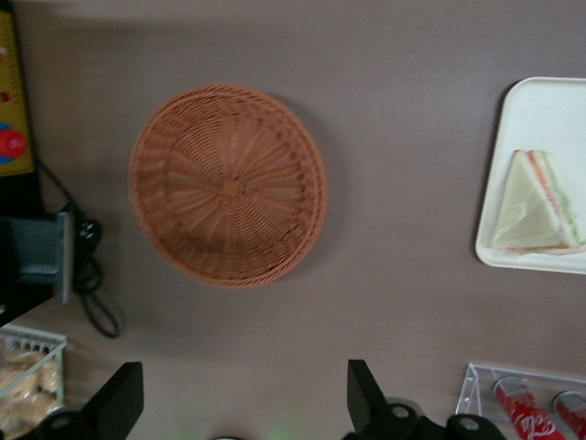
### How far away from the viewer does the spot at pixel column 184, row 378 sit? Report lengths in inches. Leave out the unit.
26.2

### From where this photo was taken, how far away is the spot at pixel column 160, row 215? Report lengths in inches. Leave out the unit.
21.8

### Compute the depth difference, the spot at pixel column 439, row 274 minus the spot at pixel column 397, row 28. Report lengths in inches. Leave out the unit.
3.2

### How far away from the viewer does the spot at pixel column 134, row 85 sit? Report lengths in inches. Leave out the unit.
21.2

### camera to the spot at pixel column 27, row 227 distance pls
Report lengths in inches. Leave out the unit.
21.3

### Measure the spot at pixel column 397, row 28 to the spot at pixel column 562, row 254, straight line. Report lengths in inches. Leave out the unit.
15.8

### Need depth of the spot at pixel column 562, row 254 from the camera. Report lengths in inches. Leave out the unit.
20.5

